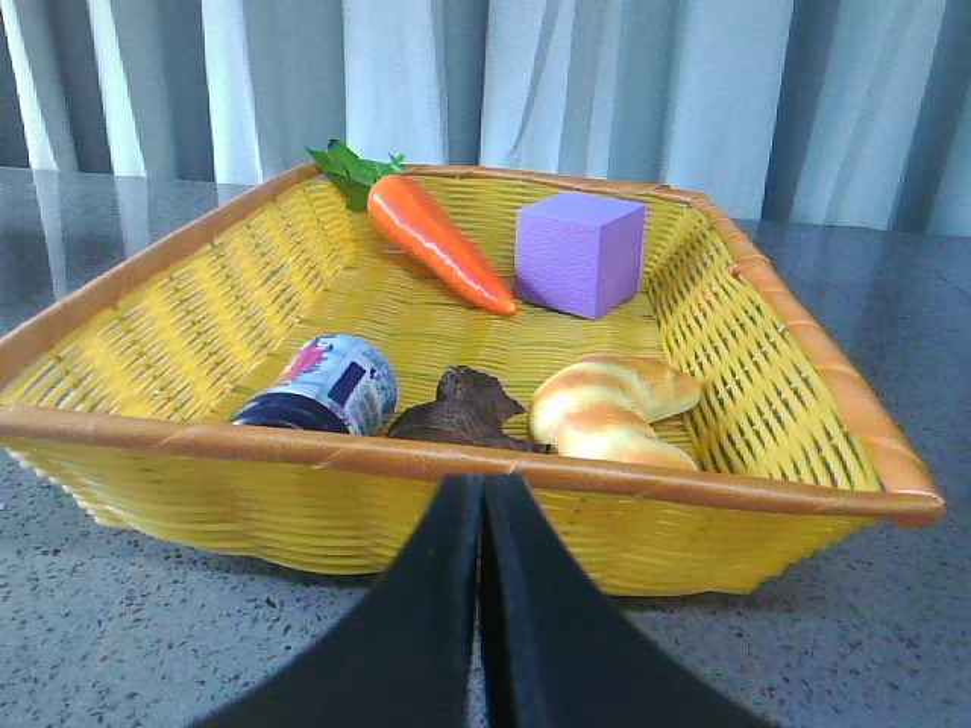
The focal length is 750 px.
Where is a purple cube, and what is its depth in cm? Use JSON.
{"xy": [578, 238], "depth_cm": 44.1}
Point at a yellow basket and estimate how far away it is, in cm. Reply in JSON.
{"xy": [123, 382], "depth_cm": 28.4}
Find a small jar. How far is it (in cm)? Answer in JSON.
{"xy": [339, 382], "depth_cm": 28.1}
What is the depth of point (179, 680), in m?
0.23
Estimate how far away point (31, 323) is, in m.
0.25
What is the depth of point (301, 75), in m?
0.73
